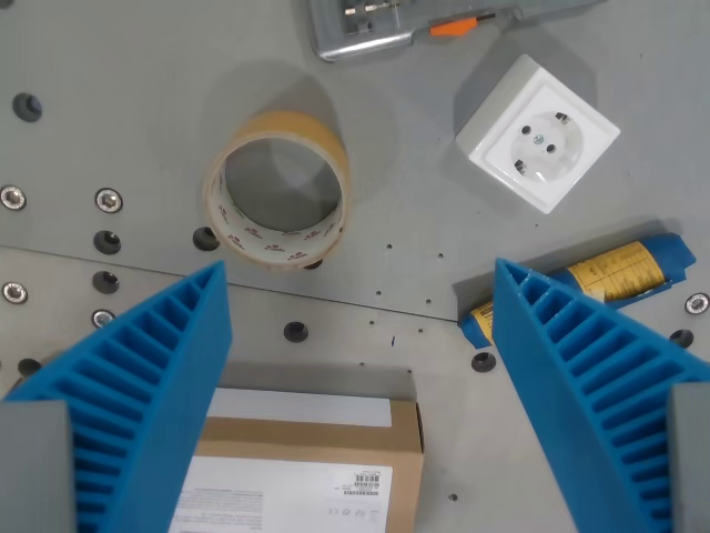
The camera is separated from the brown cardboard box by 0.462 m.
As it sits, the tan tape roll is 0.051 m tall.
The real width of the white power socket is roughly 0.073 m.
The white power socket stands 0.052 m high.
